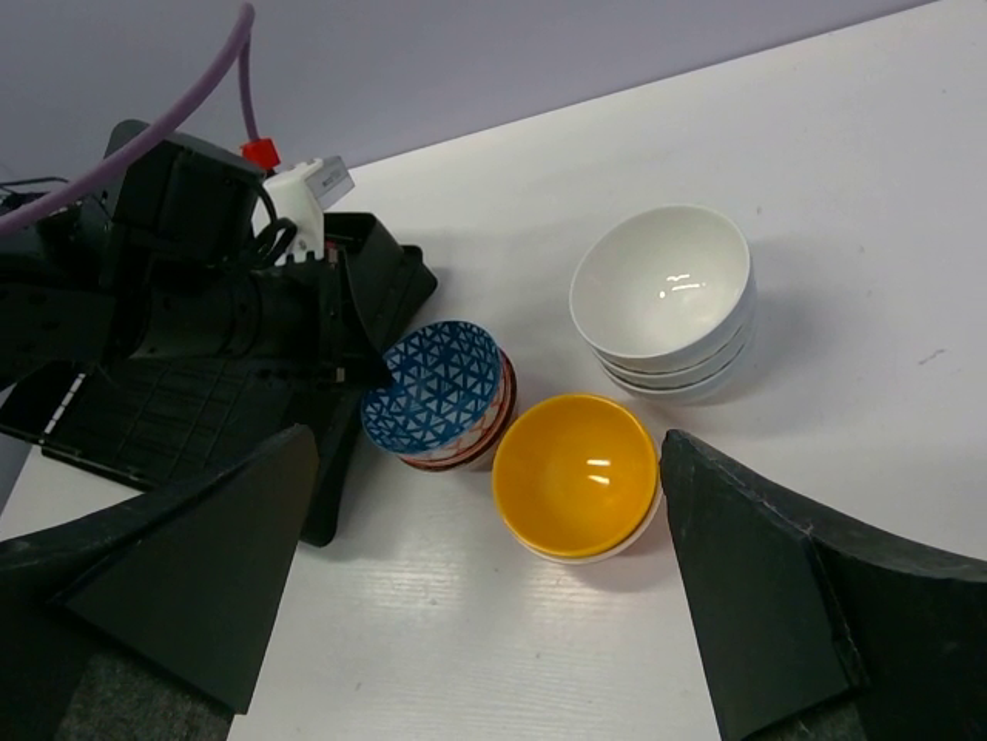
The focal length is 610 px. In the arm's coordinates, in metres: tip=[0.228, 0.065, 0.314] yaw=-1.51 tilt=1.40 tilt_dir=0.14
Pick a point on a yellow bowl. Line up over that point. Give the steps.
Yellow bowl: at (577, 462)
Spot straight below the gripper: (684, 608)
Offset right in the image ≈ -0.057 m
Offset up in the image ≈ 0.098 m
Image right, in the arm's axes = (cos(yaw), sin(yaw)) = (cos(-1.51), sin(-1.51)) = (0.061, -0.998)
Image up, in the arm's axes = (-sin(yaw), cos(yaw)) = (0.998, 0.061)
Move = offset right × image right + offset up × image up = -0.057 × (0.061, -0.998) + 0.098 × (0.998, 0.061) = (0.094, 0.063) m
New position = tip + move = (0.228, 0.065) + (0.094, 0.063) = (0.322, 0.128) m
Distance to move = √(0.094² + 0.063²) = 0.113 m
Lined up before the move (within 0.02 m)? 0.113 ≥ 0.02, so no
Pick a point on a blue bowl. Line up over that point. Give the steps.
Blue bowl: at (443, 366)
Spot straight below the gripper: (684, 608)
Offset right in the image ≈ -0.153 m
Offset up in the image ≈ 0.179 m
Image right, in the arm's axes = (cos(yaw), sin(yaw)) = (cos(-1.51), sin(-1.51)) = (0.061, -0.998)
Image up, in the arm's axes = (-sin(yaw), cos(yaw)) = (0.998, 0.061)
Move = offset right × image right + offset up × image up = -0.153 × (0.061, -0.998) + 0.179 × (0.998, 0.061) = (0.169, 0.164) m
New position = tip + move = (0.228, 0.065) + (0.169, 0.164) = (0.397, 0.229) m
Distance to move = √(0.169² + 0.164²) = 0.235 m
Lined up before the move (within 0.02 m)? 0.235 ≥ 0.02, so no
